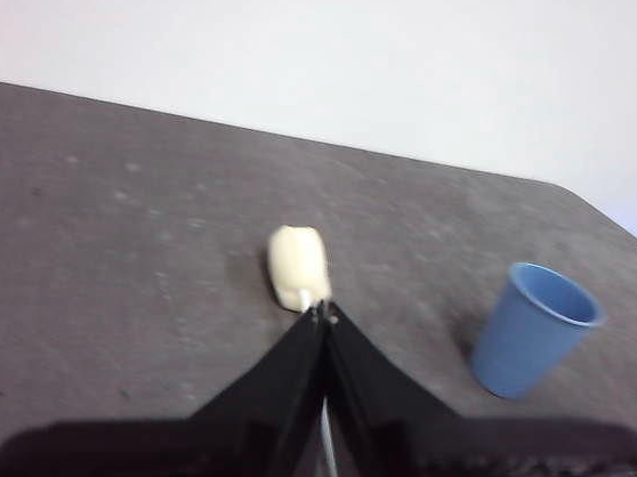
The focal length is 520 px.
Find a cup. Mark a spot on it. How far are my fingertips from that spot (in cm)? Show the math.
Where the fingertips would meet: pixel (323, 320), depth ≈ 13.3 cm
Cup: pixel (541, 316), depth ≈ 42.1 cm
Forward = object depth − fingertip depth = 42.1 − 13.3 = 28.8 cm
Right of the fingertips ≈ 17.6 cm
Down from the fingertips ≈ 5.5 cm
Distance = √(forward² + right² + down²) = √(28.8² + 17.6² + 5.5²) = 34.2 cm
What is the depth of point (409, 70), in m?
0.864
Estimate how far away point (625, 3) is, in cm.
93.4
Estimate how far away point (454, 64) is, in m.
0.887
